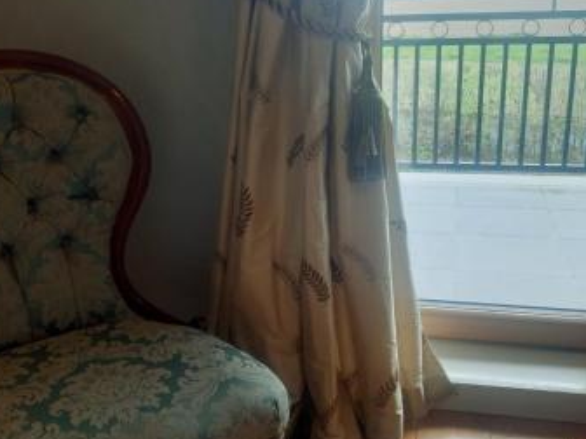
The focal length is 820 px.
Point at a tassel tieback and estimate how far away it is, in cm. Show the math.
Location: (367, 126)
Edge pixels: (367, 42), (367, 180)
Size in pixels = 180 - 42 = 138 px
Actual size ~ 25.4 cm
Depth = focal length * actual size / size in pixels = 820 * 25.4 / 138 = 150.9 cm
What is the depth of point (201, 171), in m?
1.768
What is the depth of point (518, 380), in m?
1.791
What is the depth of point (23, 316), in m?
1.449
